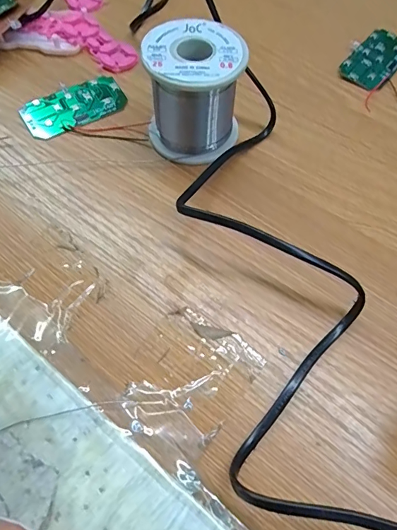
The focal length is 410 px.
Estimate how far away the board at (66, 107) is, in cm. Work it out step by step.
Opposite edges: (25, 125), (121, 89)
Real size: about 7.6 cm
Size in the image = sqrt((121 - 25)^2 + (125 - 89)^2) = 103 px
Distance from the camera = focal length * real size / size in the image = 410 * 7.6 / 103 = 30.3 cm
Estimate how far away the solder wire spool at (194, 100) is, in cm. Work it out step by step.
Opposite edges: (194, 18), (194, 165)
Real size: about 9.5 cm
Size in the image = 165 - 18 = 147 px
Distance from the camera = focal length * real size / size in the image = 410 * 9.5 / 147 = 26.5 cm
